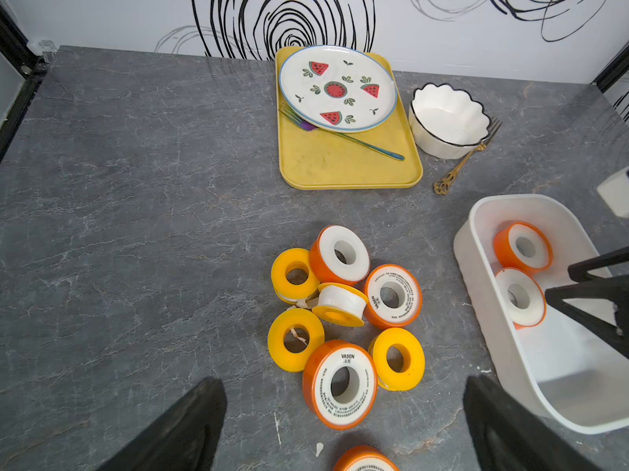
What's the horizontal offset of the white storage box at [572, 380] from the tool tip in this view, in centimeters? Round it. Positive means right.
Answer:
28
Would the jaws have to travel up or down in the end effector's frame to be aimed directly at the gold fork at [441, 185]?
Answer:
down
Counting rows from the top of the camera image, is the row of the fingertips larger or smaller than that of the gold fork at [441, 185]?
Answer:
larger
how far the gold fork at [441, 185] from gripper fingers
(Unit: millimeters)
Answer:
385
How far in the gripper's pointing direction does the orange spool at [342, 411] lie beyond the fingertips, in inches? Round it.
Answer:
4
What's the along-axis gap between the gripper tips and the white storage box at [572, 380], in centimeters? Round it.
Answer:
15
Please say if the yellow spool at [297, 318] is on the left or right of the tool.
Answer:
left
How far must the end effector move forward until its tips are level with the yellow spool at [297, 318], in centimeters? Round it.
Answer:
15
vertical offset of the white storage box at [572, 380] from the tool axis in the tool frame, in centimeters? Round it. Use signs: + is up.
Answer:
-20
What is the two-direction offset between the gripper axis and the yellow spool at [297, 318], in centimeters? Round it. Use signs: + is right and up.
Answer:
(-5, -11)
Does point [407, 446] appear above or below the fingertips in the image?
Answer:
below
